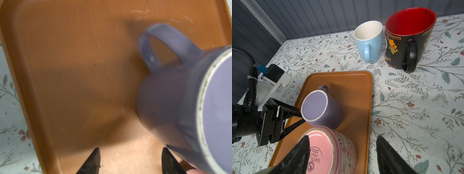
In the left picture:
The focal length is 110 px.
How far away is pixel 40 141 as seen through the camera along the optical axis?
0.396ft

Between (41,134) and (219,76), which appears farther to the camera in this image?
(41,134)

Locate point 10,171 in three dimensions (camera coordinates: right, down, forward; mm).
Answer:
(-102, 78, 126)

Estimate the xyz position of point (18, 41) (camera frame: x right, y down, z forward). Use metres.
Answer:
(-0.096, -0.042, 0.128)

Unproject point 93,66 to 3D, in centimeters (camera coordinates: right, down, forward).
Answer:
(-2.4, -2.2, 13.4)

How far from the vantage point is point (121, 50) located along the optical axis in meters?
0.137

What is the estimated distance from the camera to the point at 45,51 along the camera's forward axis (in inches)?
5.14

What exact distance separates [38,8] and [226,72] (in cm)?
17.4

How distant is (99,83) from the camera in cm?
13.3

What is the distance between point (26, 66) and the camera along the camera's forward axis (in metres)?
0.128

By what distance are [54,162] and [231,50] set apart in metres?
0.168

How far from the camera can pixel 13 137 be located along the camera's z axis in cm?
12.8

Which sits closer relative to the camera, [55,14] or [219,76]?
[219,76]

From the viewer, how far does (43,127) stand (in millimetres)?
126

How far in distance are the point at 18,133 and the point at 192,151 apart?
0.513 feet

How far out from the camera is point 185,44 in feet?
0.236

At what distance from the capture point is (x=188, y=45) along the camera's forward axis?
0.071 meters

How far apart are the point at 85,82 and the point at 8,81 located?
0.073 meters

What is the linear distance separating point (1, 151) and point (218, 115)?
18.7cm

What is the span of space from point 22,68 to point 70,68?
43 millimetres
